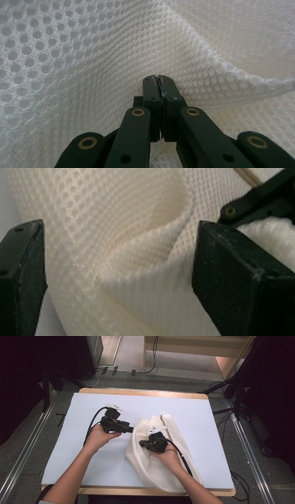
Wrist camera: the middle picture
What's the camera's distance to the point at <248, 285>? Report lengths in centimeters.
about 8.0 centimeters
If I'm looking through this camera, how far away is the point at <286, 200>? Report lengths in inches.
about 7.4 inches
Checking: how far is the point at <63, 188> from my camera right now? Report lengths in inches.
about 6.4 inches
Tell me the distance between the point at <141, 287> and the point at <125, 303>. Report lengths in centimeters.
about 2.0 centimeters
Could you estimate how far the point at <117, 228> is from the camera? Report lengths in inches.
about 7.2 inches
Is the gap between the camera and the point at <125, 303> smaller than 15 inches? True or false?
true
